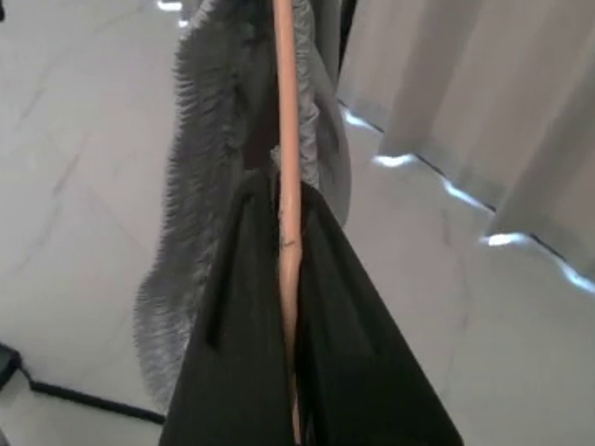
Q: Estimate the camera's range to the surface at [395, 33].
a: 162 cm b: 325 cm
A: a
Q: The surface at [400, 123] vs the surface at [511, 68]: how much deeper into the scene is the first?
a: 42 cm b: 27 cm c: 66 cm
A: b
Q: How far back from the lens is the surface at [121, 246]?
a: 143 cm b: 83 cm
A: a
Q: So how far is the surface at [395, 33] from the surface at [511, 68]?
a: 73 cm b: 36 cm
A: b
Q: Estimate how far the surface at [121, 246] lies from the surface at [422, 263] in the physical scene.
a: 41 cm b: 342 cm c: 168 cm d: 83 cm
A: d
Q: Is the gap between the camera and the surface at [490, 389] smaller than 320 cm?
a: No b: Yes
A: b
